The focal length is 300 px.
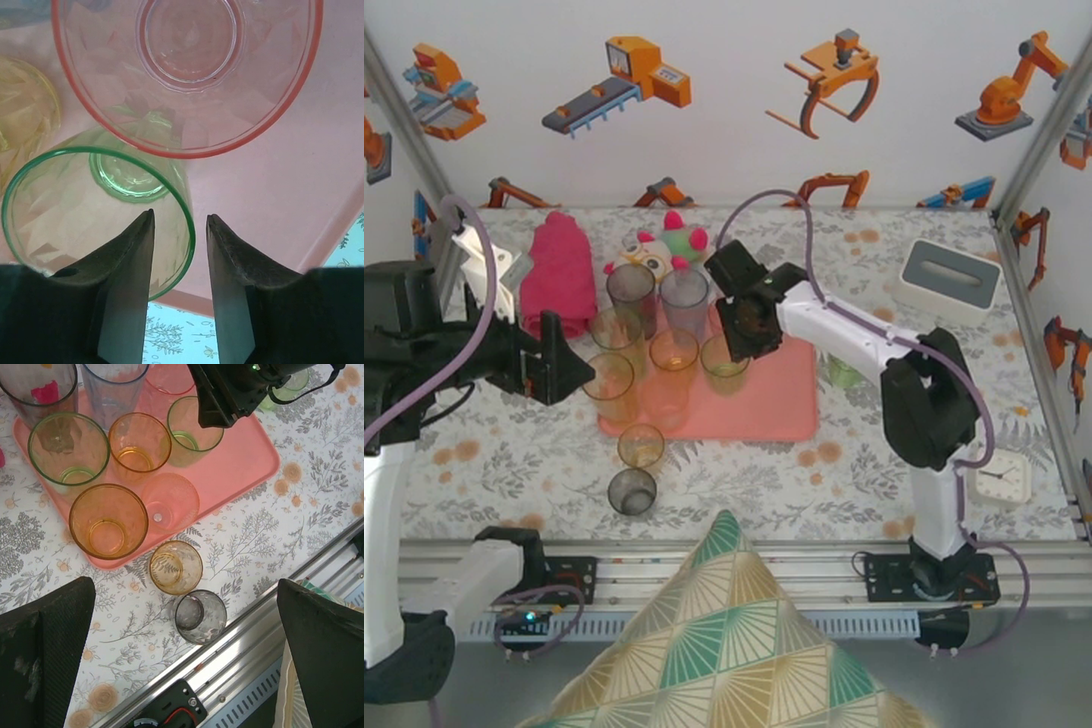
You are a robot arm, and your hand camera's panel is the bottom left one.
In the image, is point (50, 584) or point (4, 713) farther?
point (50, 584)

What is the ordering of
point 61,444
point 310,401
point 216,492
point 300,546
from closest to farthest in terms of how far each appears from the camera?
1. point 61,444
2. point 216,492
3. point 300,546
4. point 310,401

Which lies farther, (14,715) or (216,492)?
(216,492)

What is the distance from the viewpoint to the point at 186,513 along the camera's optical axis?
462 millimetres

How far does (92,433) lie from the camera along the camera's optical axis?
0.34m

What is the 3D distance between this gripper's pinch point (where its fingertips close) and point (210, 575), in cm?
34.5

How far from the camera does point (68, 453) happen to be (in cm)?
39.3

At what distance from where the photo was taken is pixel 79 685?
16.46 inches

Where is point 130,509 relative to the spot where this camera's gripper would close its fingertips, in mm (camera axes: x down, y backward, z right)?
(-64, -219, -65)

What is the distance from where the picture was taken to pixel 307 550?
545 mm

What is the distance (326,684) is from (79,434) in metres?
0.35

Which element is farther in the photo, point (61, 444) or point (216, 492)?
point (216, 492)

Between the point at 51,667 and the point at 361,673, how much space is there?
96 millimetres

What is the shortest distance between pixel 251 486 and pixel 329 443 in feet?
0.69

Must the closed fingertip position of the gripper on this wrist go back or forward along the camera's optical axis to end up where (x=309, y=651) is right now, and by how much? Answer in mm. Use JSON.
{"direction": "back", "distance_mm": 39}

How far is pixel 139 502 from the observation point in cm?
32.9

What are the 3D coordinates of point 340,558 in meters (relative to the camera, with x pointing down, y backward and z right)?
(0.024, -0.563, 0.302)

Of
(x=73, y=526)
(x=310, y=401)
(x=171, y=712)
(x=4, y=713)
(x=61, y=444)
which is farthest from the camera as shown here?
(x=310, y=401)

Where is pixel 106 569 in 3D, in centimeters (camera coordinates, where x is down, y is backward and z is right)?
(3.4, -43.5, -11.2)

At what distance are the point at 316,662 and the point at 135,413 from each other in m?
0.37

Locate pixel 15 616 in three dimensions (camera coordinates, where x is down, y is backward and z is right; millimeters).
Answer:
(22, -92, -52)

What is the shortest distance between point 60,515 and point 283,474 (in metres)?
0.40

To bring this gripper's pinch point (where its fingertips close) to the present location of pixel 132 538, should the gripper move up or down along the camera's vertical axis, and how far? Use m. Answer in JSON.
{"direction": "up", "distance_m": 0.028}

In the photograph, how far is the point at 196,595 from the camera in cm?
42.5

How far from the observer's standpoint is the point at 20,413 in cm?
34.1

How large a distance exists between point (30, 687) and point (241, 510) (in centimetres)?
46.8

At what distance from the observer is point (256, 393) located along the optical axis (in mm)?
359
